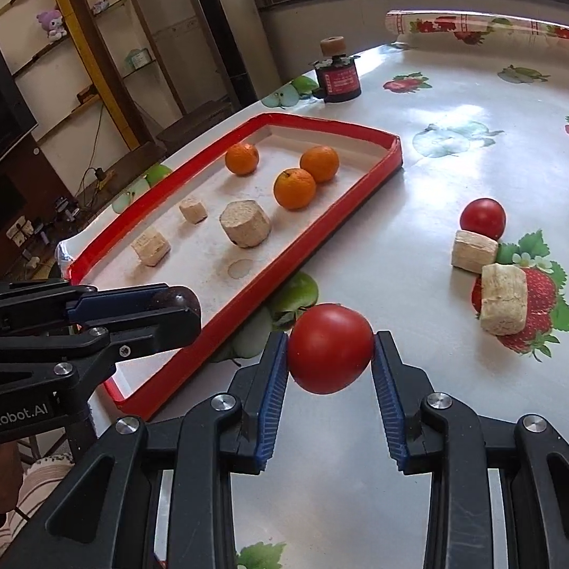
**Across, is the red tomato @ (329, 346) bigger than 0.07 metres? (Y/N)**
N

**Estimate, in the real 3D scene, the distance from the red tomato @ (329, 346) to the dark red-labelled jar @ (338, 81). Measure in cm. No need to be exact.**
40 centimetres

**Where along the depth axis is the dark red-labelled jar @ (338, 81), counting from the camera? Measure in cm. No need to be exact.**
40 centimetres

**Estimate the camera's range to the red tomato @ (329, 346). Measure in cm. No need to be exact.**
11 centimetres

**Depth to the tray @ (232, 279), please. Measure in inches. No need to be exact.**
9 inches

